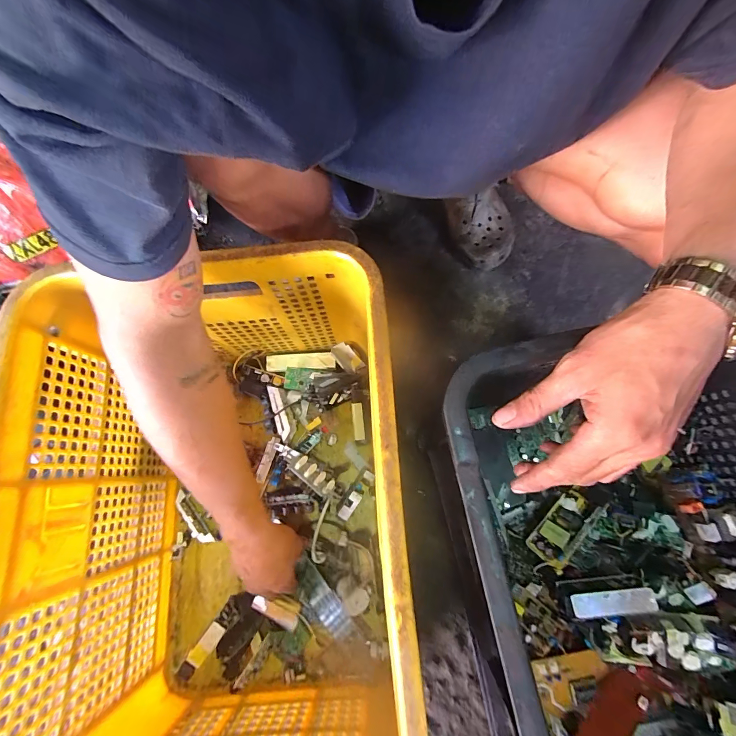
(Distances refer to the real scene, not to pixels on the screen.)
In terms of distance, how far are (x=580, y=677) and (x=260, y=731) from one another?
0.368 metres

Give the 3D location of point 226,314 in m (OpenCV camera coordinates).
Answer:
(-0.174, -0.066, 0.431)

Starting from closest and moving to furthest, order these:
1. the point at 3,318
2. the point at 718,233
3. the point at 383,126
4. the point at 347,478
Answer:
the point at 718,233, the point at 383,126, the point at 3,318, the point at 347,478

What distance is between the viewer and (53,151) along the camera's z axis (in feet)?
0.560

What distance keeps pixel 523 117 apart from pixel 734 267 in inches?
6.15

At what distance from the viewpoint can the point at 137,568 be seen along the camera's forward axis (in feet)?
1.488

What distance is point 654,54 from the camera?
229 millimetres

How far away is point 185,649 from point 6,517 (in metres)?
0.340

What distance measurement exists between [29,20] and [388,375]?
264 mm

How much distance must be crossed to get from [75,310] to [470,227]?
58.0 cm

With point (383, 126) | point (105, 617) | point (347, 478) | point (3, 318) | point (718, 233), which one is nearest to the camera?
point (718, 233)

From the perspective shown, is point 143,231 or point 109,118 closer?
point 109,118

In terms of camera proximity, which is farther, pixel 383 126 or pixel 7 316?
pixel 7 316

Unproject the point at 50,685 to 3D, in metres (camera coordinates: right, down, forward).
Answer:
(-0.292, 0.292, 0.324)

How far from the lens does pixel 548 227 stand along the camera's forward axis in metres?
0.663

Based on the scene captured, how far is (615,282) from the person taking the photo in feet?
2.050

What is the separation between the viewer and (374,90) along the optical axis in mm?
248

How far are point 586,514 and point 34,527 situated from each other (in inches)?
21.82

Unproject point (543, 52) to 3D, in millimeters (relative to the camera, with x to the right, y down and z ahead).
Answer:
(104, -187, 209)

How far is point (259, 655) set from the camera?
470mm

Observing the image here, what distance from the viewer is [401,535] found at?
0.268 m

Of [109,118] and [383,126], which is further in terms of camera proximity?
[383,126]

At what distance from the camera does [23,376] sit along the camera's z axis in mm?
326
